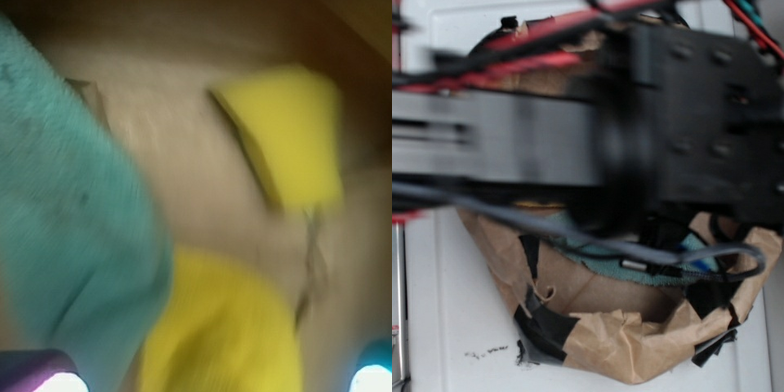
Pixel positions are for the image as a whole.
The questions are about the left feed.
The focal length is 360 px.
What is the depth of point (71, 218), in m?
0.134
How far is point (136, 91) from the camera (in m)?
0.137
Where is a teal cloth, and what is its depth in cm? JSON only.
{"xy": [63, 209], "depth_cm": 13.3}
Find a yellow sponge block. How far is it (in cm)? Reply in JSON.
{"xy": [288, 135], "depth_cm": 12.9}
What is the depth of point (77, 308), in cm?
14.3
